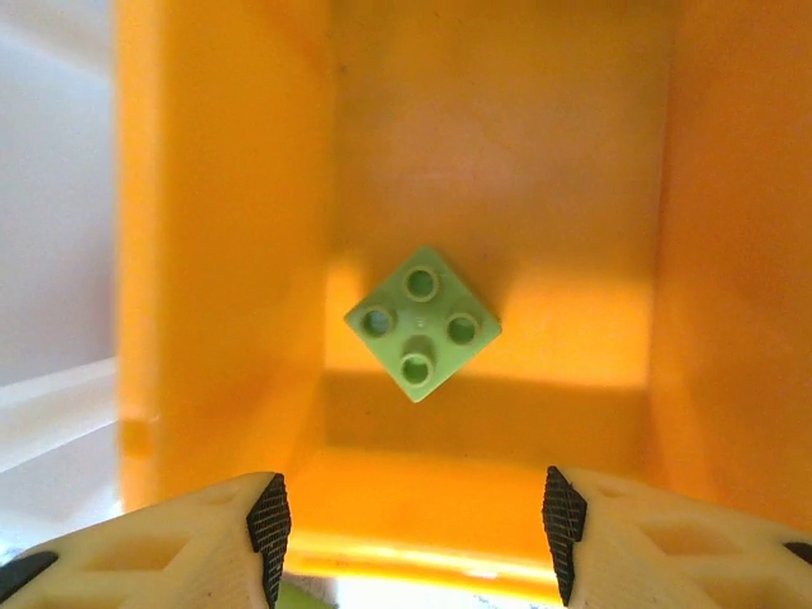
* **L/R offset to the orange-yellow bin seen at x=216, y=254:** left by 4.2 centimetres
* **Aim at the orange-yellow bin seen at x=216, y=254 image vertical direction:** up
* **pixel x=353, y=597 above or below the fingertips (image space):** below
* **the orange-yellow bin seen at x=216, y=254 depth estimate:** 10.4 centimetres
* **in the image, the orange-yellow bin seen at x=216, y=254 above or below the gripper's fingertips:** above
